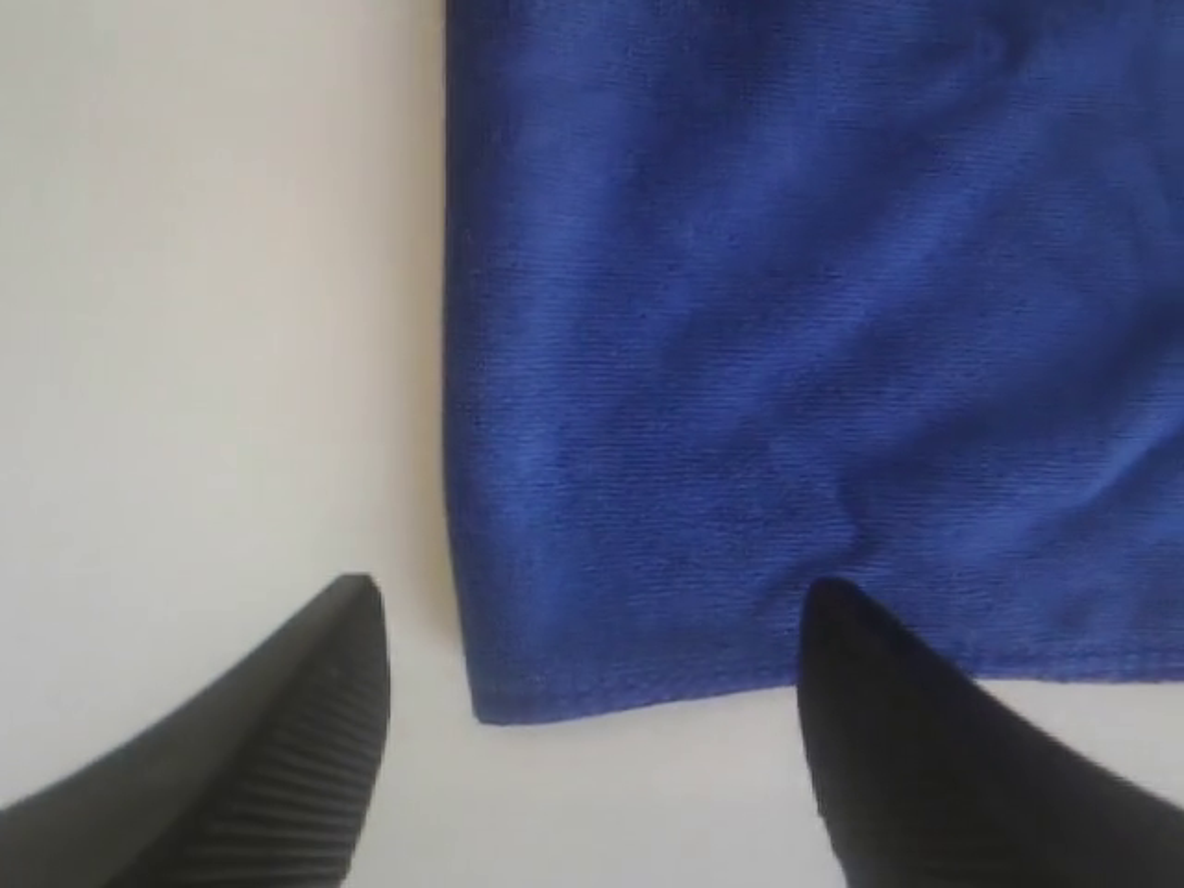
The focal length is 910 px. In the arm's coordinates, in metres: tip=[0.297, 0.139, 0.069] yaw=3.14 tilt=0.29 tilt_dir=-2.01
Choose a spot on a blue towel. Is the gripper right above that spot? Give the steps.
Blue towel: at (816, 276)
Spot straight below the gripper: (554, 547)
Offset right in the picture ≈ 0.052 m
Offset up in the picture ≈ 0.055 m
Picture right, in the arm's axes = (cos(yaw), sin(yaw)) = (cos(3.14), sin(3.14)) = (-1.000, 0.002)
Picture up, in the arm's axes = (-sin(yaw), cos(yaw)) = (-0.002, -1.000)
Move = offset right · picture right + offset up · picture up = 0.052 · (-1.000, 0.002) + 0.055 · (-0.002, -1.000) = (-0.052, -0.055) m
New position = tip + move = (0.297, 0.139) + (-0.052, -0.055) = (0.245, 0.084) m
Distance to move = √((-0.052)² + (-0.055)²) = 0.076 m
Lined up (within 0.02 m)? 0.076 ≥ 0.02, so no
